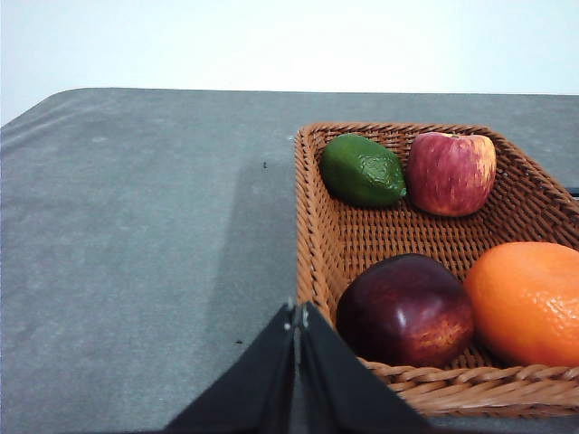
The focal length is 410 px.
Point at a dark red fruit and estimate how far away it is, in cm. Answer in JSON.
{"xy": [407, 310], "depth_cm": 19.6}
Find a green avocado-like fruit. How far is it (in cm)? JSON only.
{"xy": [362, 171], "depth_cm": 34.6}
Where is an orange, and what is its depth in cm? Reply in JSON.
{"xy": [529, 303], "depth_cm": 20.4}
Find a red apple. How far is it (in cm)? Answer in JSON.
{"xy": [451, 173], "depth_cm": 32.5}
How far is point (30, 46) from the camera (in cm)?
65.2
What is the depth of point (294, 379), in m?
0.11
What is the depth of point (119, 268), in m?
0.31
